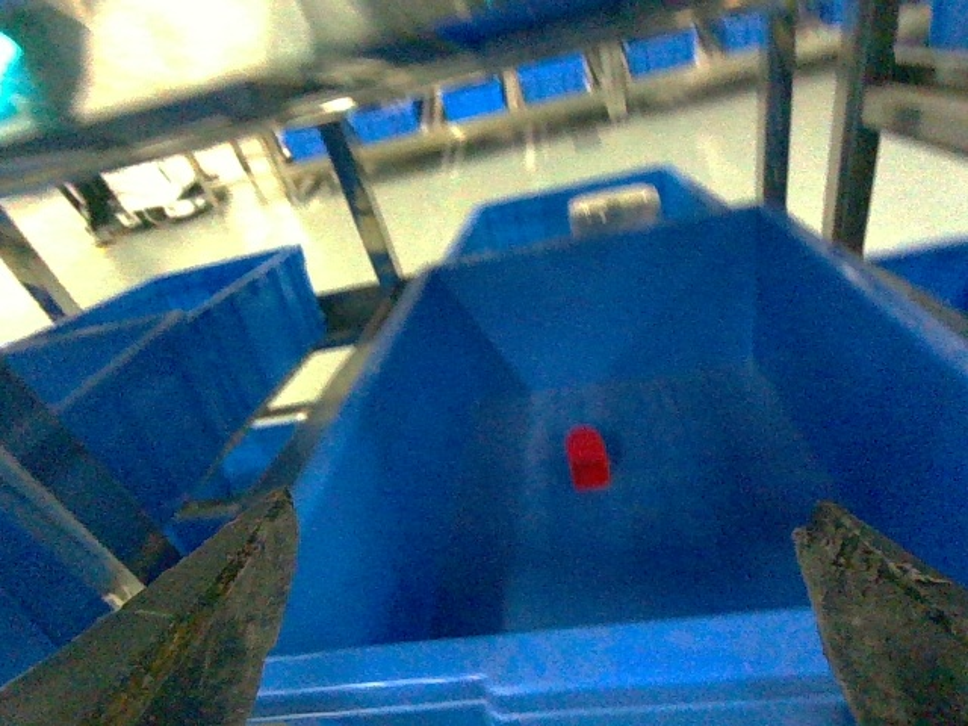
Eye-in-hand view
Could you work out how far sideways the hand needs to shift to line up with the red block in metres? Answer: The TCP must translate sideways to align with the red block, by 0.067 metres to the right.
if the hand moves 0.7 metres straight ahead, does it still fall short of the red block Answer: No
